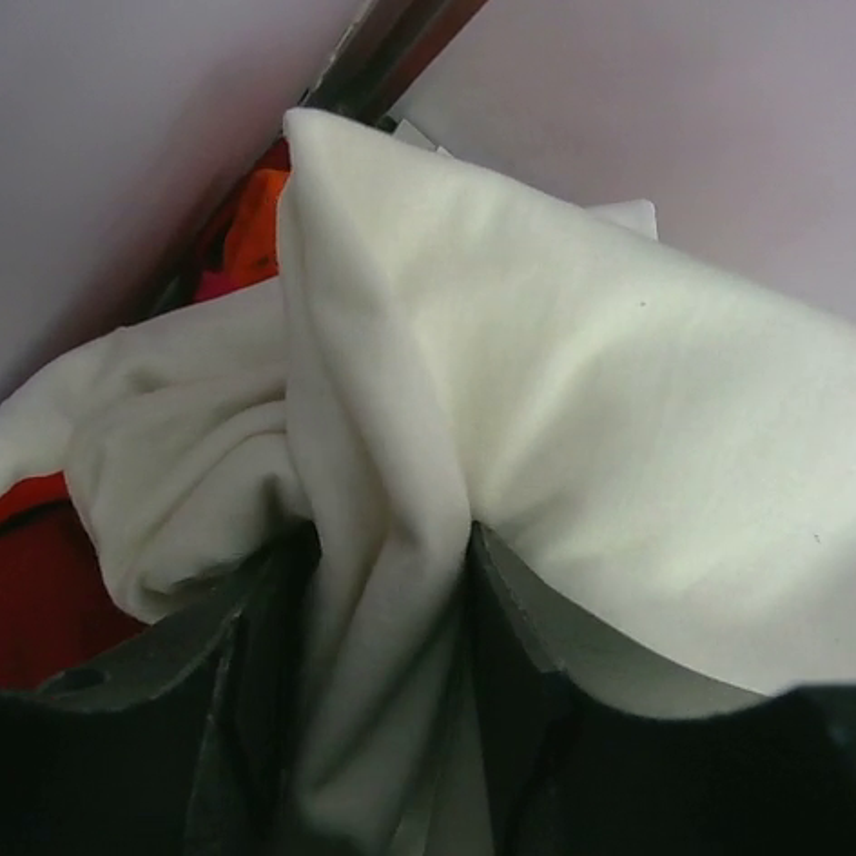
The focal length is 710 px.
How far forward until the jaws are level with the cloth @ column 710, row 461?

0.9 centimeters

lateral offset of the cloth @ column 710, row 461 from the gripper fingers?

Right by 7.0 centimeters

